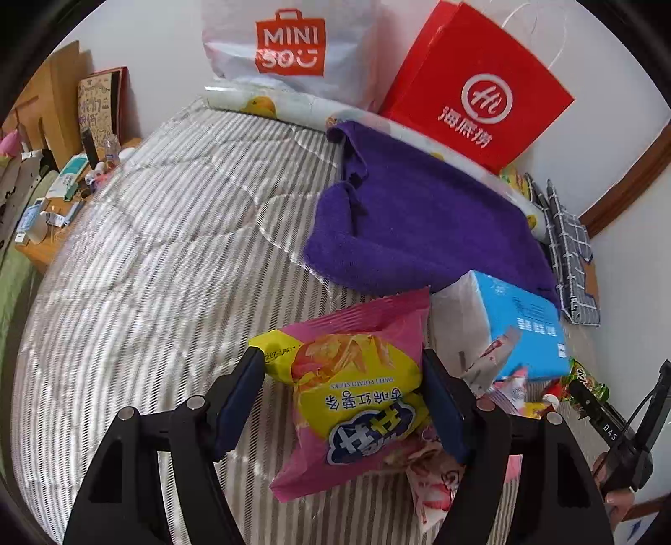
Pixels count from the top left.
Guess how far the point at (281, 396) is from the lens.
around 14.3 centimeters
Guess how far the point at (430, 214) is from the lens.
around 28.8 centimeters
Guess how far the point at (215, 141) is from the lens.
around 23.1 centimeters
Guess how far the point at (313, 229) is from the lens.
around 21.6 centimeters
